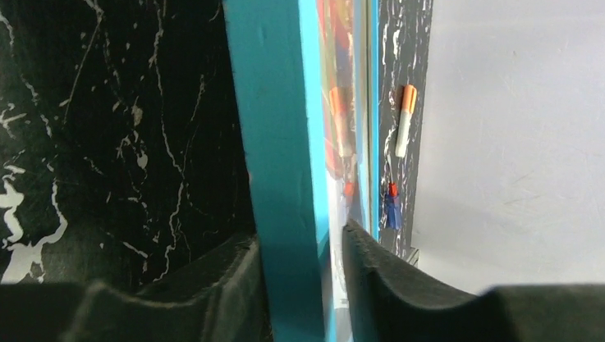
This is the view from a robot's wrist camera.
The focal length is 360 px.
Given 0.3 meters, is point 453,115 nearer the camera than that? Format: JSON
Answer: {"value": false}
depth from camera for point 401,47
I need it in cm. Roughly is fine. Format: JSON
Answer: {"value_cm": 54}
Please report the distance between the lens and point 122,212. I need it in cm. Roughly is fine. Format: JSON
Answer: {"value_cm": 17}
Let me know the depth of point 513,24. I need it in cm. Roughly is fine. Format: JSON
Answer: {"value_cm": 67}
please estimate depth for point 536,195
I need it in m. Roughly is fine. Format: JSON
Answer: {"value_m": 0.69}
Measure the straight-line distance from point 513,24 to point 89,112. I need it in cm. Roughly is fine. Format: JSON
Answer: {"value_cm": 76}
